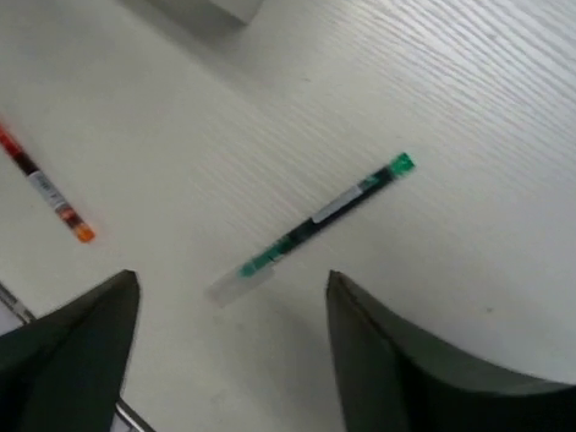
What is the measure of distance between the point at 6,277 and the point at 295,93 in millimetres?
250

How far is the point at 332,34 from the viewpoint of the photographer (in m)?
0.251

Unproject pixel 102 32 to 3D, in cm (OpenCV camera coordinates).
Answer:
(-11.3, -11.2, 28.6)

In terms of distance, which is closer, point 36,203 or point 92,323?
point 92,323

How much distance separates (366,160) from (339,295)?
13.6 cm

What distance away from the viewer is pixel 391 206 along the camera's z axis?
0.256 metres

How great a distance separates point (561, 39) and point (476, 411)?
0.224 m

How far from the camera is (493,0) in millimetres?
230

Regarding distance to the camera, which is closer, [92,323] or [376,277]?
[92,323]

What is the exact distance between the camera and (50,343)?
84 mm

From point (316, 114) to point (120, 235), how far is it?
0.483ft

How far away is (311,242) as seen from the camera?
27.0 cm

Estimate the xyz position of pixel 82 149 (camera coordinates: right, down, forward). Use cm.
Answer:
(-13.3, -4.3, 30.2)

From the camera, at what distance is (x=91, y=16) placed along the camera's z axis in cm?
28.6

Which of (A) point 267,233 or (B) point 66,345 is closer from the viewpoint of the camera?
(B) point 66,345

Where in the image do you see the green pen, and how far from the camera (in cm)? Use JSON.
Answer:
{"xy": [323, 211], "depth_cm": 26.1}

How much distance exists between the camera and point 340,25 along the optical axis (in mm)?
250

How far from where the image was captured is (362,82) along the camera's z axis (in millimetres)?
251
